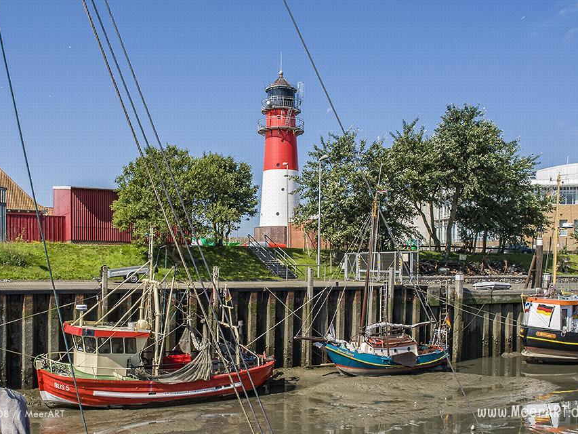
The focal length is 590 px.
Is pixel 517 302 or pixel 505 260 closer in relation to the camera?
pixel 517 302

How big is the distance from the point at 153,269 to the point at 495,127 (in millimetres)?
32590

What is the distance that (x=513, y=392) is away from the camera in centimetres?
2431

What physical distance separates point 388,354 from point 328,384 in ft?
10.9

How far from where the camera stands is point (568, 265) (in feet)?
182

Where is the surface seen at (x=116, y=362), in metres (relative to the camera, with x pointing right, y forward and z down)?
(-6.07, 20.67, 5.13)

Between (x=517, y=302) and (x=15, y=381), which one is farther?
(x=517, y=302)

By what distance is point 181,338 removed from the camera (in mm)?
23329

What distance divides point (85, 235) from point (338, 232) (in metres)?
17.5

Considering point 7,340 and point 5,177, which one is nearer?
point 7,340

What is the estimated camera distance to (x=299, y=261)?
142 ft

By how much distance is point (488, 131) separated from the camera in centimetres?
4583

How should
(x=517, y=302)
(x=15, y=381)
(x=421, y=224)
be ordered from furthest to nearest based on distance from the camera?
1. (x=421, y=224)
2. (x=517, y=302)
3. (x=15, y=381)

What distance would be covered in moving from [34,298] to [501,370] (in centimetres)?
2127

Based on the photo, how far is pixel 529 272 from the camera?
3563 cm

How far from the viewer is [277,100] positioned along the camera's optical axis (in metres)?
51.3

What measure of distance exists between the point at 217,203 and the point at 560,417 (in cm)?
2446

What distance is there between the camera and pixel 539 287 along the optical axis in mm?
34287

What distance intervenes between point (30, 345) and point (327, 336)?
12.2 metres

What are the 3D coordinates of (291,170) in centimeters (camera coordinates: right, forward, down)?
(17, 5007, -395)

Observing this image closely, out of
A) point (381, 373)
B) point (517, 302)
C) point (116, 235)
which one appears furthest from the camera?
point (116, 235)

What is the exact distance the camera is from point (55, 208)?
39.9 m

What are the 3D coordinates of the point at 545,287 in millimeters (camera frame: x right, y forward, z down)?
(15111, 34762, 4127)
